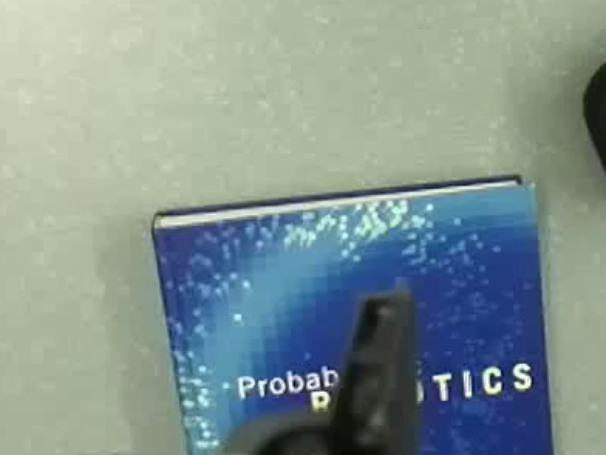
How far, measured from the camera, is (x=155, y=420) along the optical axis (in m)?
0.696

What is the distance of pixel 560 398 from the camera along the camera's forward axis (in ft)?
2.264

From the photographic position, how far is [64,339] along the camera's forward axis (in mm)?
680

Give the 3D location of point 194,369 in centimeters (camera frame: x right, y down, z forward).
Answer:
(-5.7, 7.7, 64.4)

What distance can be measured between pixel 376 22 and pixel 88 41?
15.3 cm

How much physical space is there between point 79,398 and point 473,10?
0.319 meters

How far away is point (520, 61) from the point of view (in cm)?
62.6

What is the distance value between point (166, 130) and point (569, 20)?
0.760 ft

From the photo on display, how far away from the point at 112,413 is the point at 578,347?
27.9 centimetres

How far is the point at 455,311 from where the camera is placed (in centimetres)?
63.4

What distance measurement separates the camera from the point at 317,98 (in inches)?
25.01

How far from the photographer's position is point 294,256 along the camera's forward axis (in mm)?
626

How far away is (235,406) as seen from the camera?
650 millimetres

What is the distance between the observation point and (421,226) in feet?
2.040

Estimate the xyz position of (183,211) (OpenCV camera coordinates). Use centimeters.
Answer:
(-6.4, -0.9, 65.3)

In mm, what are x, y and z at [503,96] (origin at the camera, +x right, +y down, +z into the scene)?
(113, -74, 632)
